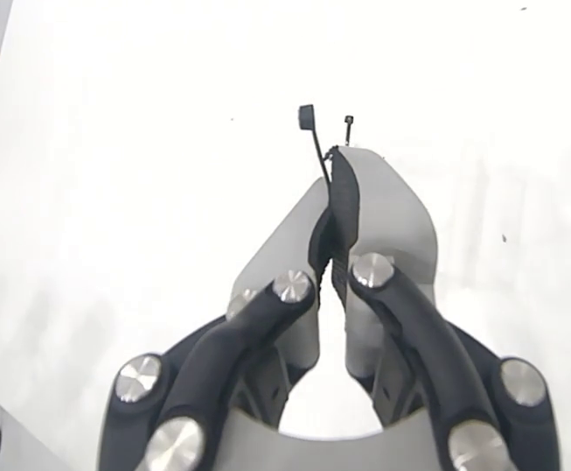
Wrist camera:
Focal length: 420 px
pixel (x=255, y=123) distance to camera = 0.33 meters
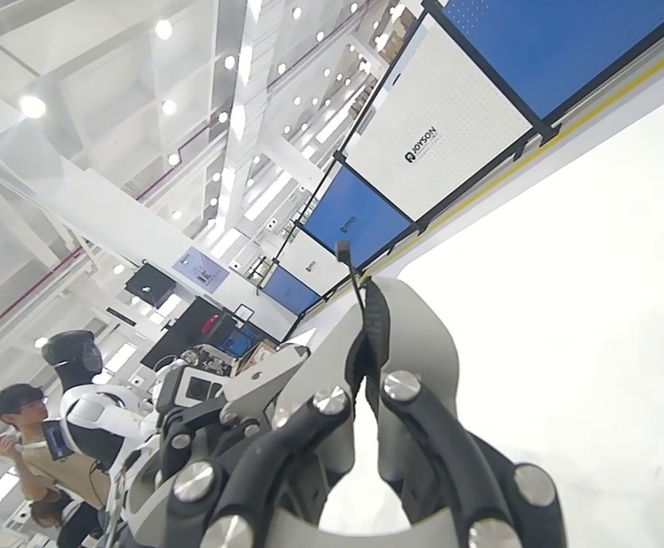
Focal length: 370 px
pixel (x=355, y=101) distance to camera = 7.27 meters
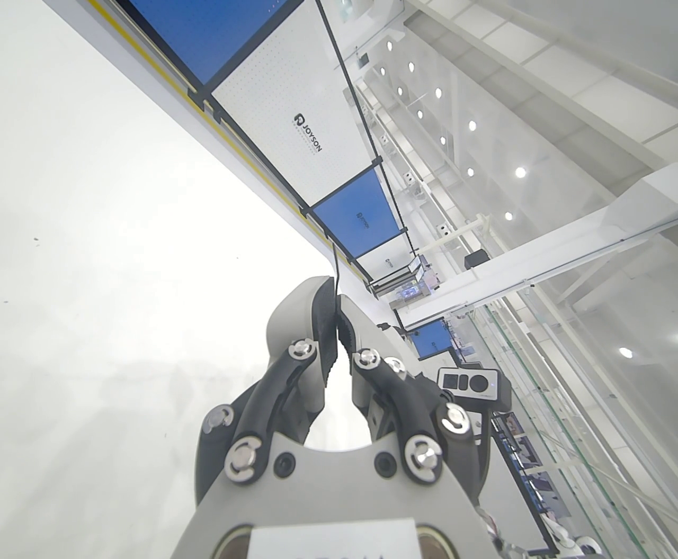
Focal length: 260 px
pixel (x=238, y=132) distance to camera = 1.84 meters
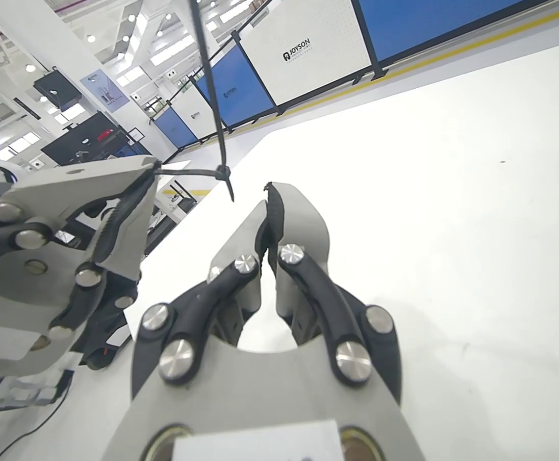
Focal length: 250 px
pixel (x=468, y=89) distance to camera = 0.31 meters
